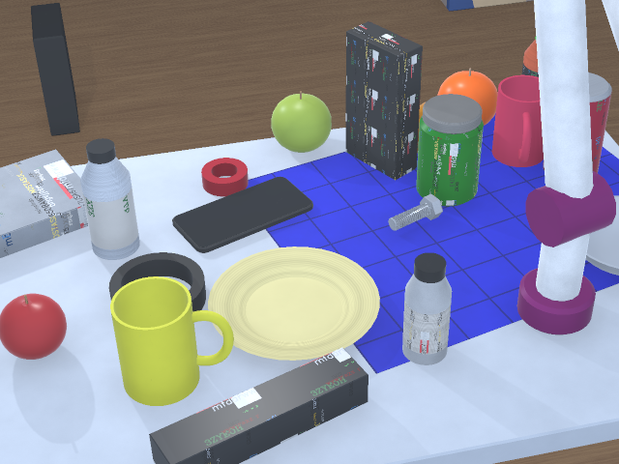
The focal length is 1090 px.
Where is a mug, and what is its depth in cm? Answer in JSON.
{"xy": [163, 349], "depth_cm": 99.5}
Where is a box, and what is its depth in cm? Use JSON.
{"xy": [383, 99], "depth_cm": 127.5}
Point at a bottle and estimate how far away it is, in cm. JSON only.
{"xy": [108, 202], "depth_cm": 116.6}
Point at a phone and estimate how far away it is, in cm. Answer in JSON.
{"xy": [242, 214], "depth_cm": 126.3}
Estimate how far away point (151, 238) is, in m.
1.24
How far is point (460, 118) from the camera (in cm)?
121.6
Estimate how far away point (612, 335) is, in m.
1.10
